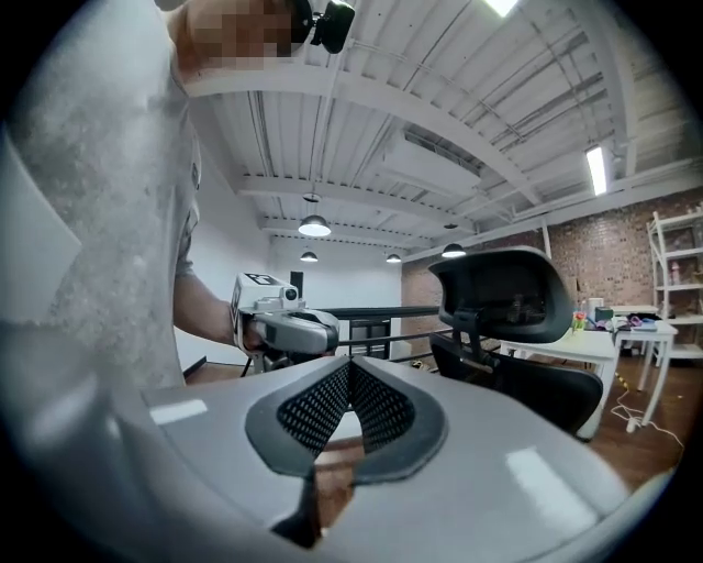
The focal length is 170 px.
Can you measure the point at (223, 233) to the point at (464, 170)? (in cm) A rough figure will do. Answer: 377 centimetres.
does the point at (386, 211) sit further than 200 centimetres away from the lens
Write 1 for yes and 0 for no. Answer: 1
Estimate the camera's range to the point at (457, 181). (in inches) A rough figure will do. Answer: 80 inches.
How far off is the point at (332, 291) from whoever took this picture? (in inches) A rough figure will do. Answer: 248 inches.
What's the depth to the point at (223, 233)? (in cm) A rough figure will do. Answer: 229 centimetres.
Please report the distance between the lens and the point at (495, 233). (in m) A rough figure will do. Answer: 3.30 metres.
